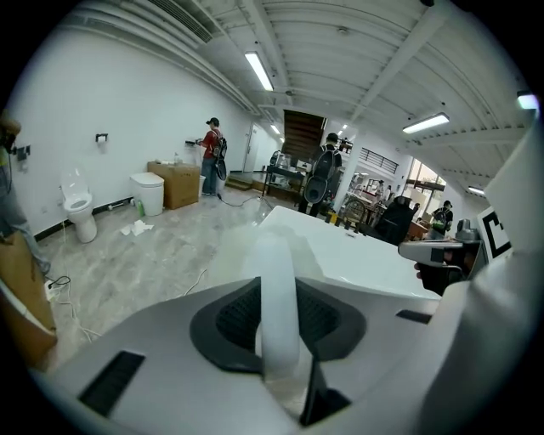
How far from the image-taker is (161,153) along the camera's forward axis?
1715mm

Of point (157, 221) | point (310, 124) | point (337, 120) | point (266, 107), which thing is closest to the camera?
point (157, 221)

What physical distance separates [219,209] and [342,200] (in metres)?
3.176

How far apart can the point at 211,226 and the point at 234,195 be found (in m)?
1.507

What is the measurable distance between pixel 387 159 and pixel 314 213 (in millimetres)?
7610

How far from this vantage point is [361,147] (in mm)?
2814

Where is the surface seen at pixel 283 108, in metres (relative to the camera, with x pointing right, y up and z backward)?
(0.307, 3.066, -2.988)

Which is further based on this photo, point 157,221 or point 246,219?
point 246,219

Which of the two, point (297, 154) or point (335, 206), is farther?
point (297, 154)

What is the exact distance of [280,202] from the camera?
10.915 ft

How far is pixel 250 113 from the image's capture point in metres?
3.760

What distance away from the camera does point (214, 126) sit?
6.786 feet

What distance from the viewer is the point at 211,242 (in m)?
1.306

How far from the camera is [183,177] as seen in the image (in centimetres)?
163.8

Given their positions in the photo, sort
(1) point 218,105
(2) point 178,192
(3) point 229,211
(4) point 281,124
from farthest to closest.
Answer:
(4) point 281,124, (1) point 218,105, (3) point 229,211, (2) point 178,192

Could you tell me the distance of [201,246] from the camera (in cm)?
120.1

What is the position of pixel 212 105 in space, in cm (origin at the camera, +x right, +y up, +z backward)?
(-138.8, 258.3, -227.1)

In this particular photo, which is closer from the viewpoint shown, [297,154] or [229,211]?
[229,211]

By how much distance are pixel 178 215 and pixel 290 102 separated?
3602 mm

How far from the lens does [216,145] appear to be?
2.145m

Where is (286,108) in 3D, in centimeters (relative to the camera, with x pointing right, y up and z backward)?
(40.0, 304.7, -296.5)

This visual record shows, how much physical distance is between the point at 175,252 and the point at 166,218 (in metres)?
0.716

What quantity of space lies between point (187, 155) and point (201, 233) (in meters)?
2.018
